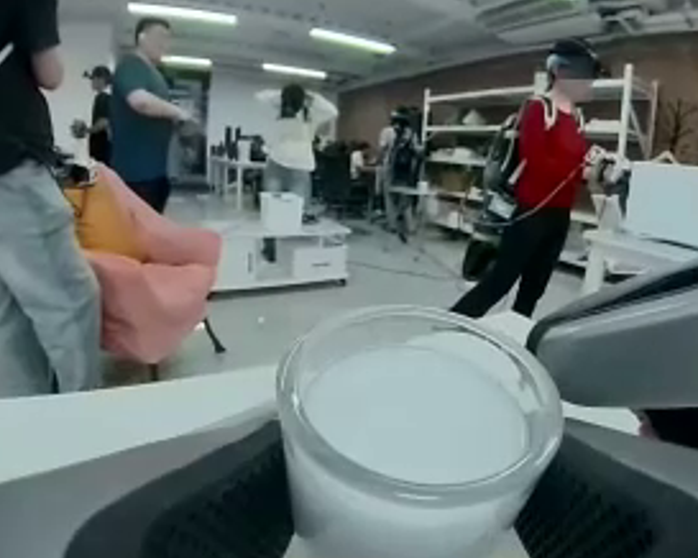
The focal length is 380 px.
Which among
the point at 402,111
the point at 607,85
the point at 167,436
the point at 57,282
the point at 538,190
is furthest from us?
the point at 402,111

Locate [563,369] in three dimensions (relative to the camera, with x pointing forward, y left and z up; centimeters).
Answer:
(10.6, -6.4, -2.9)

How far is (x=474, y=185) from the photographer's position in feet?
15.710

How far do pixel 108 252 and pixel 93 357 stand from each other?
1.522ft

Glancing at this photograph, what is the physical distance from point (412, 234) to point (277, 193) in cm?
249.2

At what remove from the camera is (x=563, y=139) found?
1316 mm

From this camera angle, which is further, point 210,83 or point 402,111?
point 210,83

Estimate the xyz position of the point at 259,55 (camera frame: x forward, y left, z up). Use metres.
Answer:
(5.450, 1.488, 3.455)

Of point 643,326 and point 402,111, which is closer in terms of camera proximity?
point 643,326

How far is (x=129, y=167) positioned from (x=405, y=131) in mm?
3611

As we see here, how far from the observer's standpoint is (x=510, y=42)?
13.071ft

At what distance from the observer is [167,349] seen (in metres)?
1.415

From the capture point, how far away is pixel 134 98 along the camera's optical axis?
1917 millimetres

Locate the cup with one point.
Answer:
[415, 438]

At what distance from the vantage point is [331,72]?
5612 millimetres

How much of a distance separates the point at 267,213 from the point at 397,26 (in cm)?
395.9

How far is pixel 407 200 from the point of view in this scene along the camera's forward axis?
15.918 feet

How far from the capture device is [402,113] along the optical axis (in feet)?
16.040
